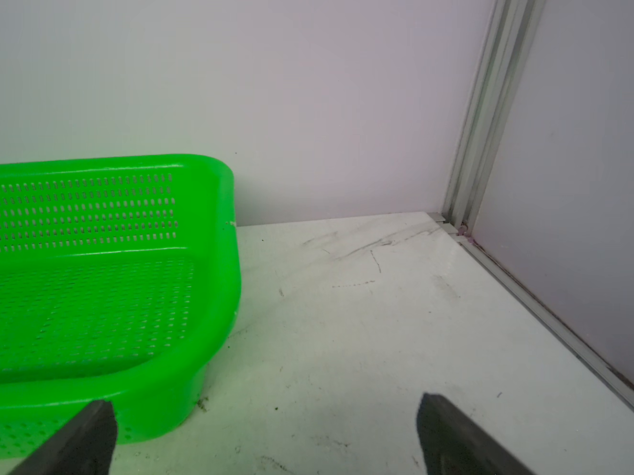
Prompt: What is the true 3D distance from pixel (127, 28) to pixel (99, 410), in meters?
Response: 0.344 meters.

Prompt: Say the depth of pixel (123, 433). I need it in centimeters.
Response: 17.1 centimeters.

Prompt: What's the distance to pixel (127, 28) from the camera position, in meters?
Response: 0.290 meters.

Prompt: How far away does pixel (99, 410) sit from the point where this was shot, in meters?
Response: 0.083 meters.

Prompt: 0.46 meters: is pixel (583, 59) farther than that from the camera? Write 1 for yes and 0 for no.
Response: 0

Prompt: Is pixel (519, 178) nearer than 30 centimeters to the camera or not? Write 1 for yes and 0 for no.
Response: 0

